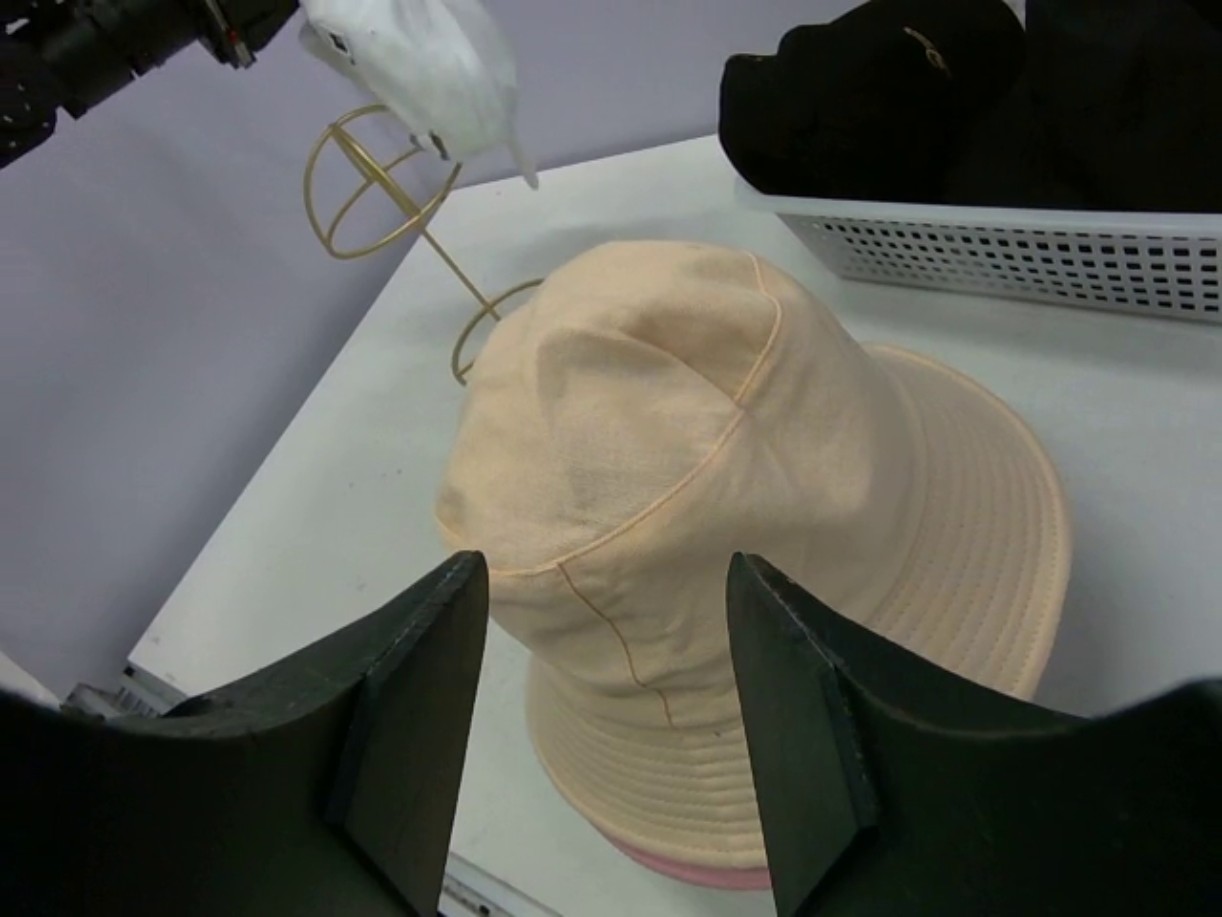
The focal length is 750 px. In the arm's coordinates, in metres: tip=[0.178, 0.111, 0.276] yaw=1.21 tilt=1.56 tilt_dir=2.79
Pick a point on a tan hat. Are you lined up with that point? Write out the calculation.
Tan hat: pixel (673, 411)
Where the gripper would land if lowered vertically: (908, 840)
Error right in the image ≈ -0.003 m
Error up in the image ≈ 0.081 m
Image right, in the arm's axes = (cos(yaw), sin(yaw)) = (cos(1.21), sin(1.21)) = (0.353, 0.936)
Image up, in the arm's axes = (-sin(yaw), cos(yaw)) = (-0.936, 0.353)
Move = error right × image right + error up × image up = -0.003 × (0.353, 0.936) + 0.081 × (-0.936, 0.353) = (-0.077, 0.026) m
Target = tip + move = (0.178, 0.111) + (-0.077, 0.026) = (0.101, 0.137) m
Distance to move = √((-0.077)² + 0.026²) = 0.081 m
Lined up (within 0.02 m)? 0.081 ≥ 0.02, so no
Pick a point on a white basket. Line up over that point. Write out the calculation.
White basket: pixel (1127, 262)
Where the gripper would land if lowered vertically: (908, 840)
Error right in the image ≈ 0.185 m
Error up in the image ≈ 0.244 m
Image right, in the arm's axes = (cos(yaw), sin(yaw)) = (cos(1.21), sin(1.21)) = (0.353, 0.936)
Image up, in the arm's axes = (-sin(yaw), cos(yaw)) = (-0.936, 0.353)
Move = error right × image right + error up × image up = 0.185 × (0.353, 0.936) + 0.244 × (-0.936, 0.353) = (-0.163, 0.259) m
Target = tip + move = (0.178, 0.111) + (-0.163, 0.259) = (0.015, 0.370) m
Distance to move = √((-0.163)² + 0.259²) = 0.306 m
Already lined up (within 0.02 m)? 0.306 ≥ 0.02, so no
